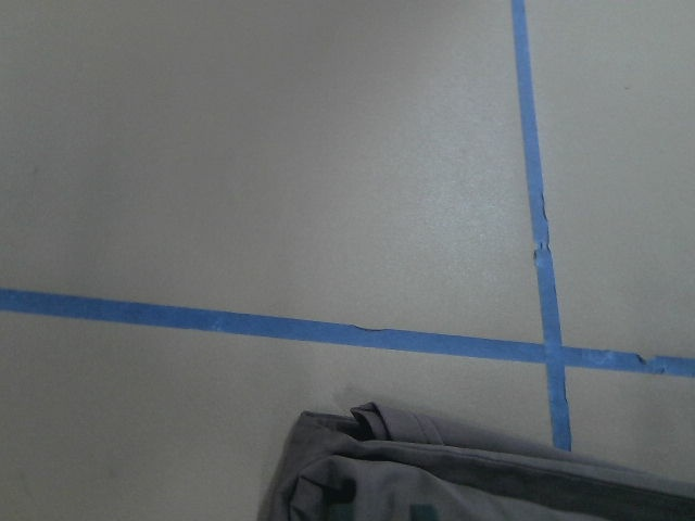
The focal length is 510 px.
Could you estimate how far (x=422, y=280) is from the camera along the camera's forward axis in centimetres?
26.0

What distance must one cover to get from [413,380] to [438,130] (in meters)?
0.15

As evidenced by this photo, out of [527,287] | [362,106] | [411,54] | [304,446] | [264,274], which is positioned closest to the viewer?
[304,446]

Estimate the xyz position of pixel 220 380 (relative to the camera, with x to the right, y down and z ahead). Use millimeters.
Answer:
(-57, 52, 227)

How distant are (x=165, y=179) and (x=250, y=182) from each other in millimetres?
43

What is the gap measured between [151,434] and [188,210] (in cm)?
10.7

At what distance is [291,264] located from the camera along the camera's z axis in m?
0.25

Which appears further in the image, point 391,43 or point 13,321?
point 391,43

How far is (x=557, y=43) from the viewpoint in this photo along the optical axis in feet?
1.12

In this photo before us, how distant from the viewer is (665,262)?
28.9cm

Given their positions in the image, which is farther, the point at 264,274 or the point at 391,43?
the point at 391,43

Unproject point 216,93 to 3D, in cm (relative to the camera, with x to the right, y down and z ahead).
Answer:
(-7.3, -9.5, 28.2)

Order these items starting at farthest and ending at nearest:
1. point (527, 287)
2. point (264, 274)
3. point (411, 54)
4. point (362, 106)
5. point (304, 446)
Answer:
point (411, 54) → point (362, 106) → point (527, 287) → point (264, 274) → point (304, 446)

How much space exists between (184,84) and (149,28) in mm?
44

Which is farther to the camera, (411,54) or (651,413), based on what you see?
(411,54)

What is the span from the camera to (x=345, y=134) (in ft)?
0.94

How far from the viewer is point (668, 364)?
26.5cm

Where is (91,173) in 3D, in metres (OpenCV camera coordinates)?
(-0.129, -0.045, 0.253)

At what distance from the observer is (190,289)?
0.24 metres

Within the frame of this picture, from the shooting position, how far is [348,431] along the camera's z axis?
22.0 centimetres

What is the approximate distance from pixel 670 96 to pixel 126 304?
1.190 ft

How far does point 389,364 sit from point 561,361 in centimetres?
9.0

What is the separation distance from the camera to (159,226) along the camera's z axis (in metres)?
0.25
